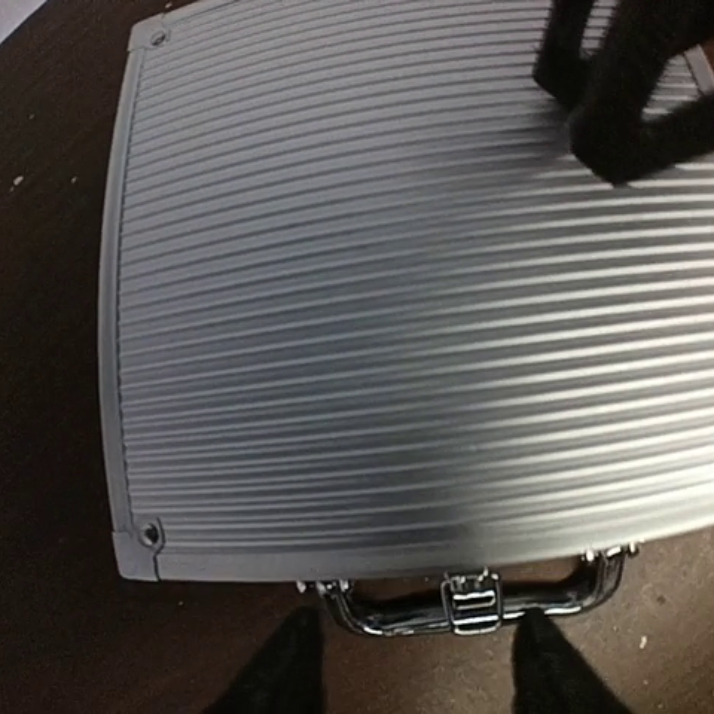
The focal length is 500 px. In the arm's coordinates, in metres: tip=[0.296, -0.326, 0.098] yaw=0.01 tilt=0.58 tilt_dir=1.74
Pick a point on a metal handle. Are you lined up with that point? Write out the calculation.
Metal handle: at (476, 603)
Spot straight below the gripper: (442, 549)
Error right in the picture ~ 0.013 m
Error up in the picture ~ -0.019 m
Picture right, in the arm's axes = (cos(yaw), sin(yaw)) = (cos(0.01), sin(0.01)) = (1.000, 0.010)
Picture up, in the arm's axes = (-sin(yaw), cos(yaw)) = (-0.010, 1.000)
Move = error right * picture right + error up * picture up = 0.013 * (1.000, 0.010) + (-0.019) * (-0.010, 1.000) = (0.013, -0.019) m
Goal = tip + move = (0.296, -0.326) + (0.013, -0.019) = (0.309, -0.345) m
Distance to move = sqrt(0.013**2 + (-0.019)**2) = 0.023 m
Lined up (within 0.02 m)? 0.023 >= 0.02, so no
